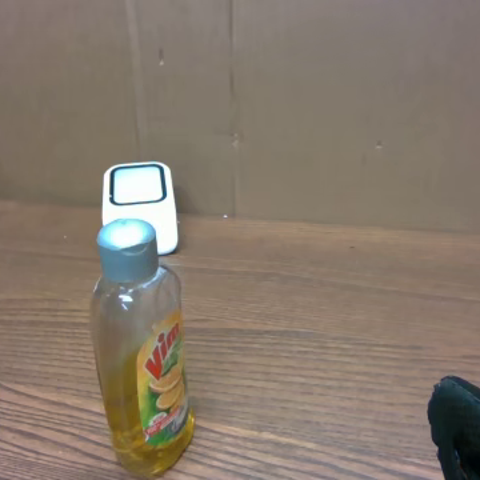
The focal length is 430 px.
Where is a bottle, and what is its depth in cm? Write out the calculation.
Pixel: (138, 326)
Edges: (94, 352), (183, 343)
Span in pixels = sqrt((183 - 94)^2 + (352 - 343)^2) = 89 px
True span ≈ 5.1 cm
Depth = focal length * true span / span in pixels = 430 * 5.1 / 89 = 24.6 cm
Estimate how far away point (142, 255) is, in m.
0.226
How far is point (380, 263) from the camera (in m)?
0.515
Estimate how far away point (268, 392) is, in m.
0.337
